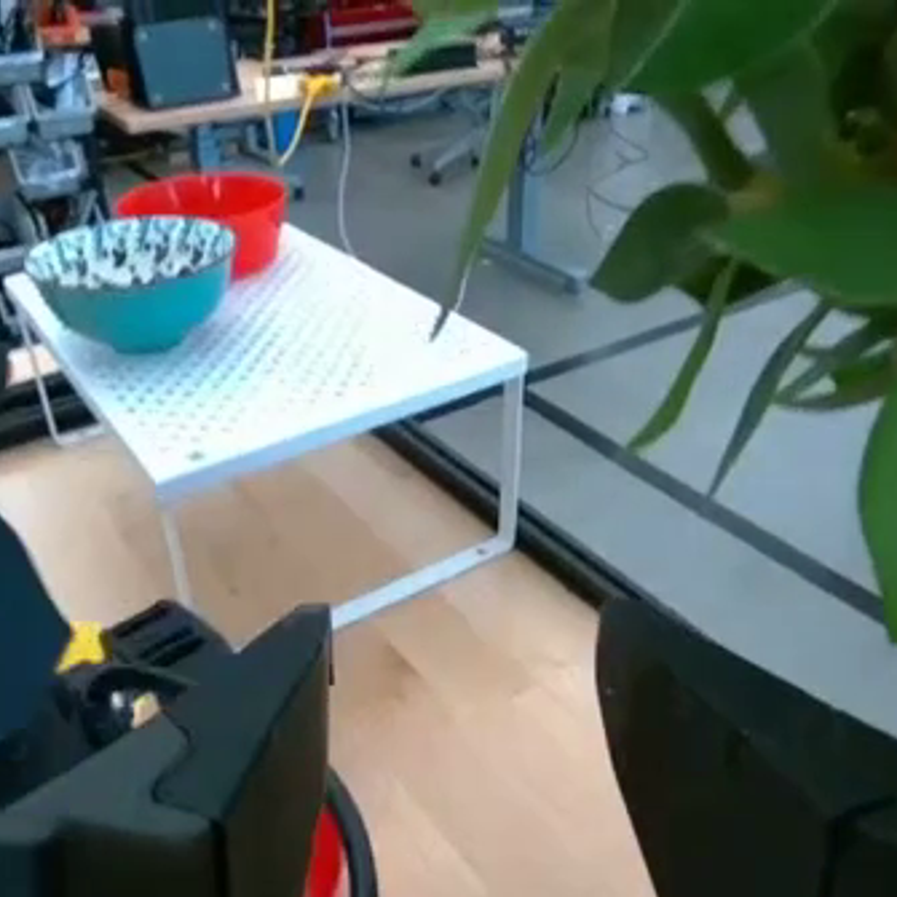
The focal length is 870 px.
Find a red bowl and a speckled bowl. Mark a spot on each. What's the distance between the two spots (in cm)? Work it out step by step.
Red bowl: pixel (247, 188), depth ≈ 64.8 cm
Speckled bowl: pixel (92, 266), depth ≈ 52.3 cm
Offset in the image plane ≈ 11.8 cm
Depth offset = 64.8 - 52.3 = 12.5 cm
Total distance = sqrt(offset in the image plane^2 + depth offset^2) = sqrt(11.8^2 + 12.5^2) = 17.2 cm
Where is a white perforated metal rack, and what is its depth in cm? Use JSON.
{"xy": [311, 362], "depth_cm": 48.7}
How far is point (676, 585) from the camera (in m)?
1.780
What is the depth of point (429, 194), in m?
3.956
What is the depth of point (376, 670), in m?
0.475
